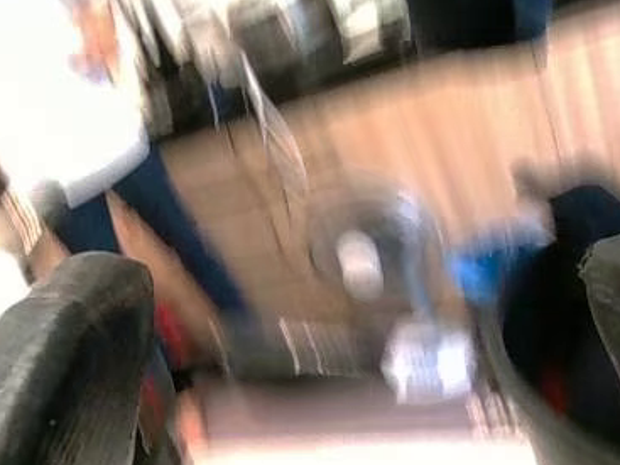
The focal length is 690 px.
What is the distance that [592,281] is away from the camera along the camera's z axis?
100 millimetres

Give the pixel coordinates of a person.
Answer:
(22, 76)

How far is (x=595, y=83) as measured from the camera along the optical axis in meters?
1.097

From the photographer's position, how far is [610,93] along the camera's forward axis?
3.570ft

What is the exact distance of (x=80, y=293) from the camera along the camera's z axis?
0.251 feet

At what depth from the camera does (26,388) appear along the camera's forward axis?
0.062 meters

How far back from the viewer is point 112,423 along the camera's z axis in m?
0.076
